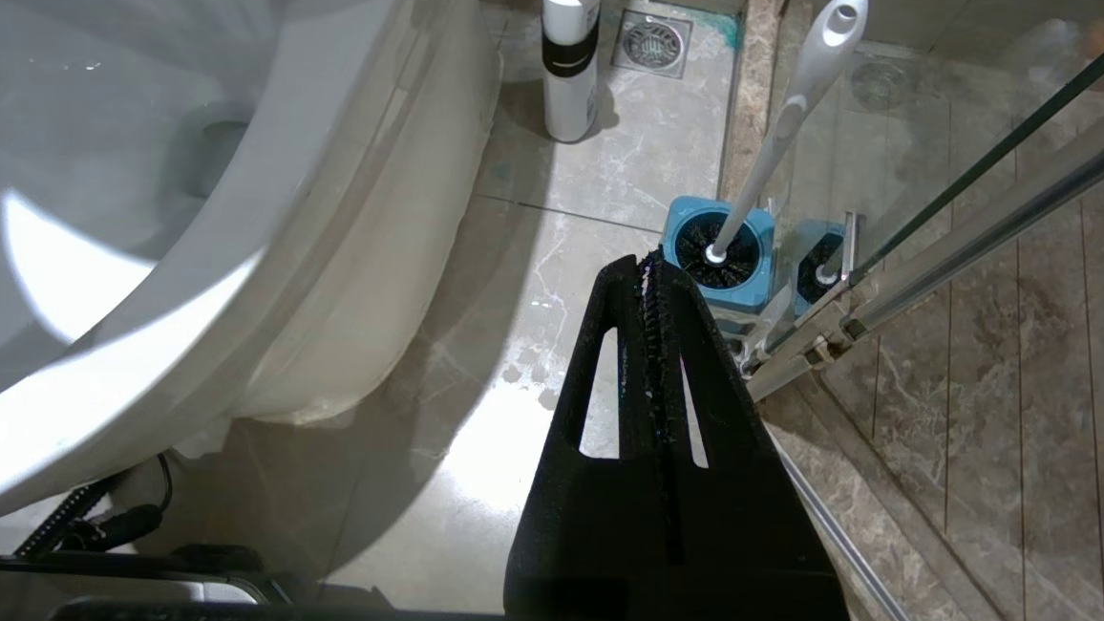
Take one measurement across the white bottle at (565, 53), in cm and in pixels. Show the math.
Actual size ~ 5.9 cm
Edges: (541, 53), (596, 53)
Size in the image = 596 - 541 = 55 px
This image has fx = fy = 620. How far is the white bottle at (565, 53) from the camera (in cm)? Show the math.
Distance from the camera = focal length * actual size / size in the image = 620 * 5.9 / 55 = 66.5 cm
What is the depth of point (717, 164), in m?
0.803
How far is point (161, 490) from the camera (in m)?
0.647
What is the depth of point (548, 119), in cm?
77.1
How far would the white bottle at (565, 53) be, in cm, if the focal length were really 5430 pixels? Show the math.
Distance from the camera = focal length * actual size / size in the image = 5430 * 5.9 / 55 = 582.5 cm
